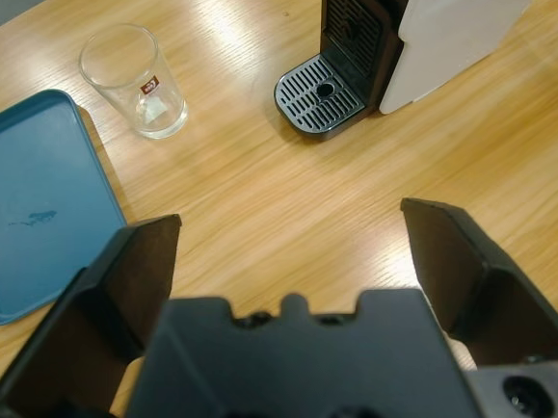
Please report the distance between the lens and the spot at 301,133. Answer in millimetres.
That's 314 mm.
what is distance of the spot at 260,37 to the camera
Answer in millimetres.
Roughly 379 mm from the viewpoint.
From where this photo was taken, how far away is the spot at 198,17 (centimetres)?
Its depth is about 39 cm.
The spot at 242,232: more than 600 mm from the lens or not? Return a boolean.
False
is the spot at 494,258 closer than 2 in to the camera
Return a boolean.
False
